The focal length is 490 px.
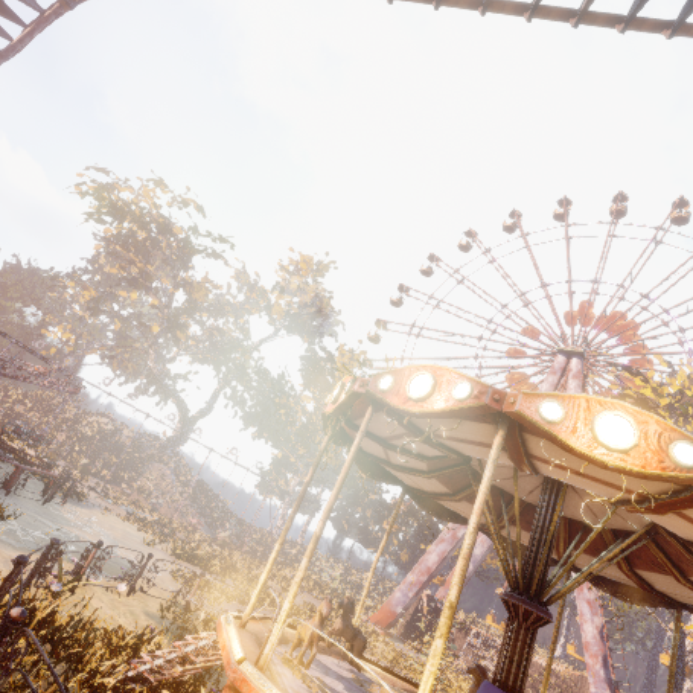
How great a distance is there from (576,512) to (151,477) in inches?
1579

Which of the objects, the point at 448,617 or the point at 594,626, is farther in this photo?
the point at 594,626

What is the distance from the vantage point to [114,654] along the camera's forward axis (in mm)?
7968

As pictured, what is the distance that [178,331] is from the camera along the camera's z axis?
152ft

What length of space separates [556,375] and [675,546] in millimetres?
39549

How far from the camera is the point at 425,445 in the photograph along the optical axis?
25.4 ft

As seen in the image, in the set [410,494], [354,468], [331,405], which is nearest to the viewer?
[331,405]

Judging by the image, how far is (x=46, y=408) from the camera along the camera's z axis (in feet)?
160

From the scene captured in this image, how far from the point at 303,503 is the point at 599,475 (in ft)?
255

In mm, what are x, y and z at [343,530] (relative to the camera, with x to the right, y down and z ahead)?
(-732, 26413, 73979)

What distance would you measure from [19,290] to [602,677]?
76.4m

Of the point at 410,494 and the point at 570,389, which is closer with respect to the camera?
the point at 410,494

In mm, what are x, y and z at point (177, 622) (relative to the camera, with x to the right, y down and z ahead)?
(-4012, 6401, 11876)

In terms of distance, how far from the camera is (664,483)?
5.26 meters

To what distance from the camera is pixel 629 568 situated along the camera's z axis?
901 cm

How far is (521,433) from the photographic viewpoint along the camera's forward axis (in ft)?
18.7

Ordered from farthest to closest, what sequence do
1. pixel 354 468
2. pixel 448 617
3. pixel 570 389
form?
pixel 354 468
pixel 570 389
pixel 448 617

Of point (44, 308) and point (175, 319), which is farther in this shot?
point (44, 308)

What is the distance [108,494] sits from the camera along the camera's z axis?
3226 centimetres

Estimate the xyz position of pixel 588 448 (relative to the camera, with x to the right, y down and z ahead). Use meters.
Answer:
(2.30, 0.95, 4.94)

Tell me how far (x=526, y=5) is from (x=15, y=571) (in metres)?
12.8

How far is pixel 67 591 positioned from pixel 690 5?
1625cm

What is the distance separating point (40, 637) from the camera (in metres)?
7.11
